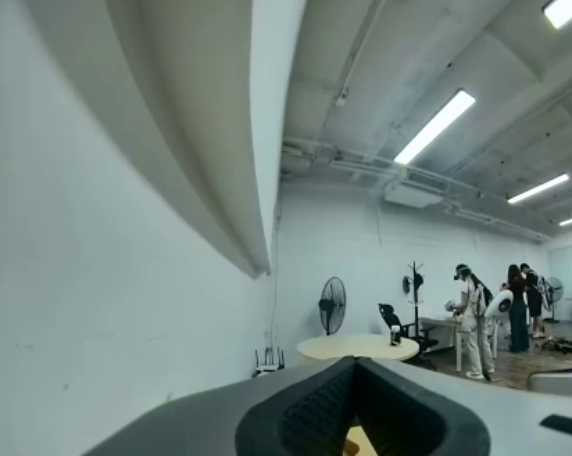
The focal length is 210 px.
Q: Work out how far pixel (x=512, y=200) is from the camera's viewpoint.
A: 2.64 metres
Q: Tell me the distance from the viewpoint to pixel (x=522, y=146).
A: 1.89 metres
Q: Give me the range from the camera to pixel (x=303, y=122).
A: 2.36 metres
